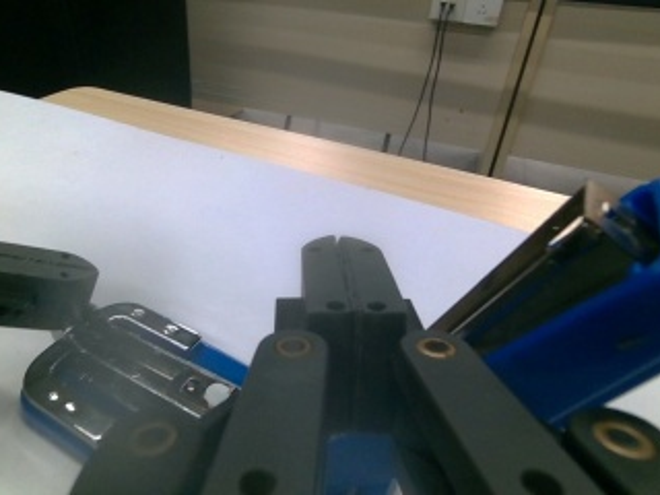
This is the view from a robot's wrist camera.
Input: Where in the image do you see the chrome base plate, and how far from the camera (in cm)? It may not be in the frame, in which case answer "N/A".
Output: <133, 374>, 14.0 cm
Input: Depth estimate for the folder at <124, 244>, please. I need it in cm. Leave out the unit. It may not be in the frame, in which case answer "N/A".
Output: N/A
